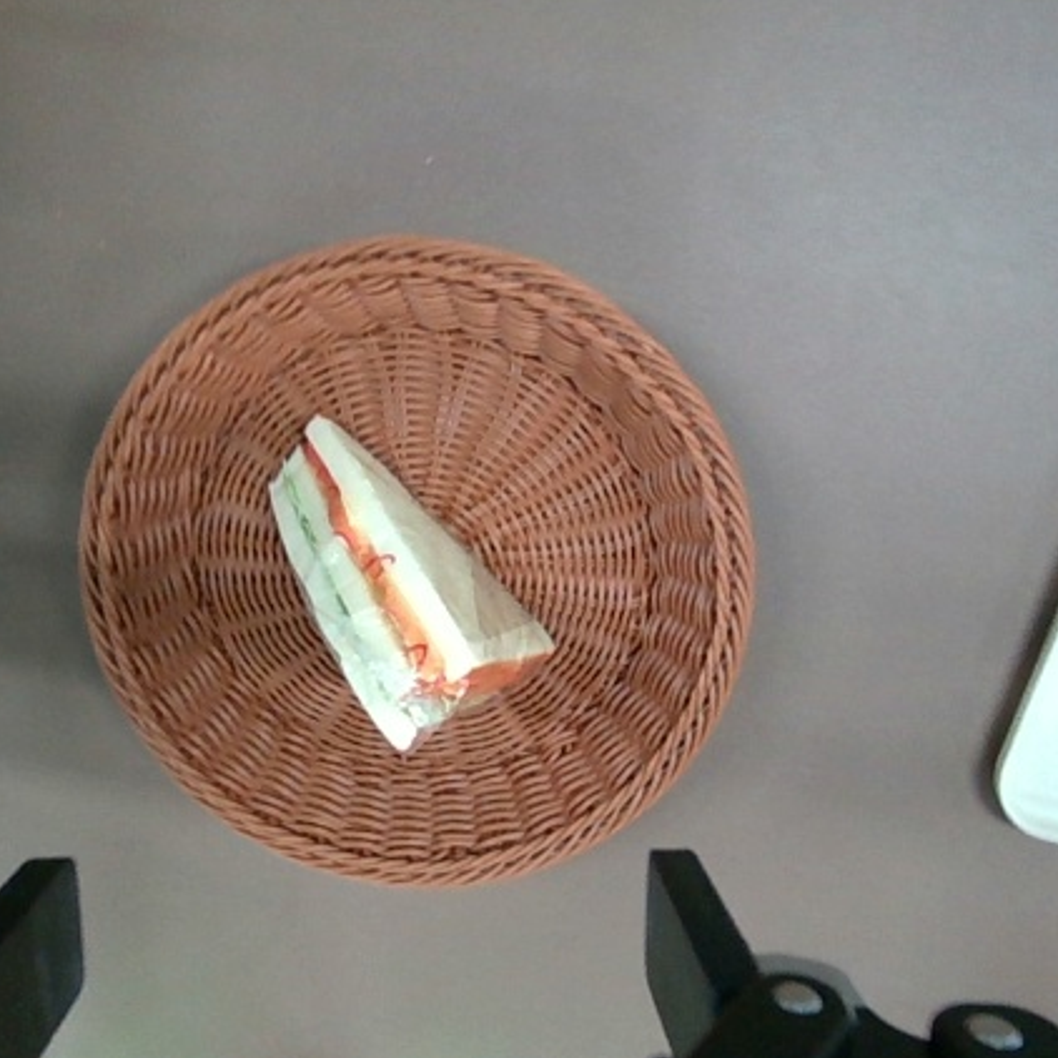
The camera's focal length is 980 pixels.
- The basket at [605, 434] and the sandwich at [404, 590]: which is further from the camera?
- The basket.
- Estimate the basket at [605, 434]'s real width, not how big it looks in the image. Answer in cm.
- About 29.1 centimeters.
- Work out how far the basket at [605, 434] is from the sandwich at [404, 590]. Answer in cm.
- About 13.1 centimeters.
